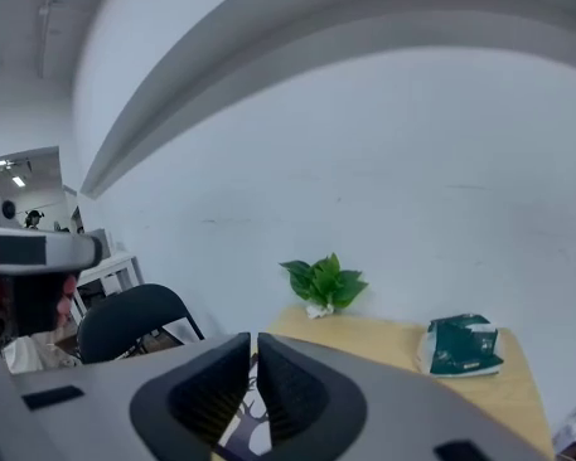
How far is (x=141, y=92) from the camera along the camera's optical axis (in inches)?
18.28

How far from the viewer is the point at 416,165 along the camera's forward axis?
1.145ft

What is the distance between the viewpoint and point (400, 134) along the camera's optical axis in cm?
34.7

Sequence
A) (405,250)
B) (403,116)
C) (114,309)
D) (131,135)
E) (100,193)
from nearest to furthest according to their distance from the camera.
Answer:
(403,116)
(405,250)
(114,309)
(131,135)
(100,193)

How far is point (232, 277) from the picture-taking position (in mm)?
675

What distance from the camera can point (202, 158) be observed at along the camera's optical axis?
1.971 ft

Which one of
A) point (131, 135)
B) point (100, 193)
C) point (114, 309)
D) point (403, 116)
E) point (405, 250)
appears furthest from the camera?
point (100, 193)

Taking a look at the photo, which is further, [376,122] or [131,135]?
[131,135]

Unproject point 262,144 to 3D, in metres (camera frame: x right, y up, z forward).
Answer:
(-0.062, 0.234, 0.488)

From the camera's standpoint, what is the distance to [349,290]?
434 millimetres

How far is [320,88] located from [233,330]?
3.017ft

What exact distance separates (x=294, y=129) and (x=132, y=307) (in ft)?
2.683

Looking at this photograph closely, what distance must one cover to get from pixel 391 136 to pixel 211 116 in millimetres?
523

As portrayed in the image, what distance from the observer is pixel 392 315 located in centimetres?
43.5

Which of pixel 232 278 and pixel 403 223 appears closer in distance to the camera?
pixel 403 223

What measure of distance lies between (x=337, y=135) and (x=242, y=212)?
1.122 ft

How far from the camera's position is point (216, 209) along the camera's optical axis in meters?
0.630

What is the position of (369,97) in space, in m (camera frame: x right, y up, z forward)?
(0.179, 0.275, 0.351)

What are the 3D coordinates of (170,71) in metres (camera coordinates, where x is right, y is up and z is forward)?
(-0.337, 0.508, 0.423)

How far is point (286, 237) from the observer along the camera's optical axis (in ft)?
1.728

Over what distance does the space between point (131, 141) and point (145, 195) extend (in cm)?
35.0

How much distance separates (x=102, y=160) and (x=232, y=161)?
120.5 centimetres

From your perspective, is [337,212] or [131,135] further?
[131,135]
